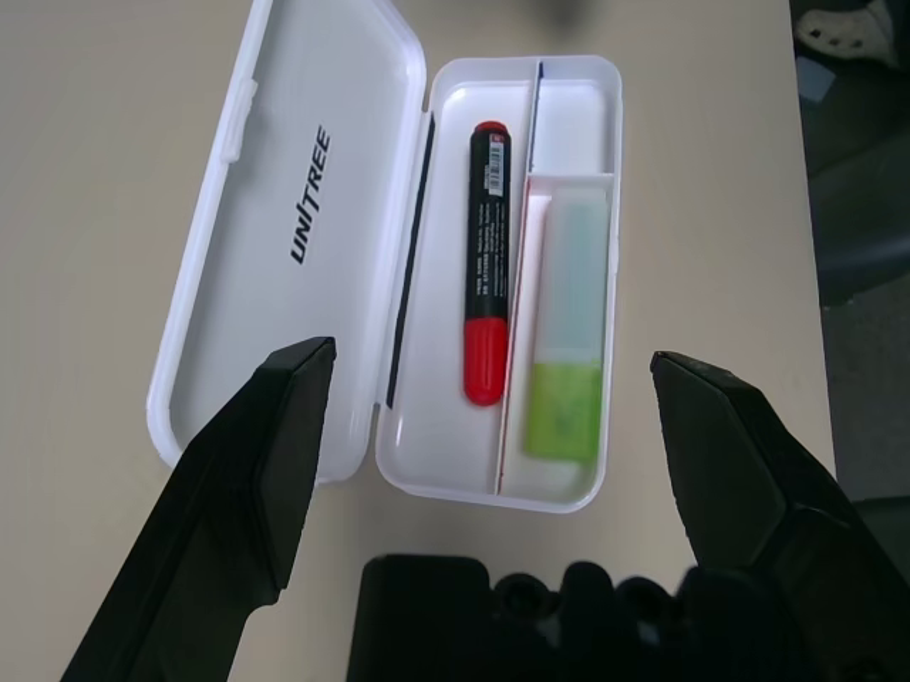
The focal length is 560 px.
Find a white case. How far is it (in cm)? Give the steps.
Pixel: (336, 64)
Edges: (192, 222), (615, 274)
Span in pixels = √((615 − 192)² + (274 − 222)²) = 426 px
Real span ≈ 15.6 cm
Distance = focal length × real span ÷ span in pixels = 560 × 15.6 ÷ 426 = 20.5 cm
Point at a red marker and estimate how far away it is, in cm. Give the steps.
Pixel: (491, 142)
Edges: (466, 263), (507, 264)
Span in pixels = √((507 − 466)² + (264 − 263)²) = 41 px
Real span ≈ 1.7 cm
Distance = focal length × real span ÷ span in pixels = 560 × 1.7 ÷ 41 = 23.2 cm
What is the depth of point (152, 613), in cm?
6.3
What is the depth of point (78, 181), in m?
0.300
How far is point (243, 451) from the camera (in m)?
0.084
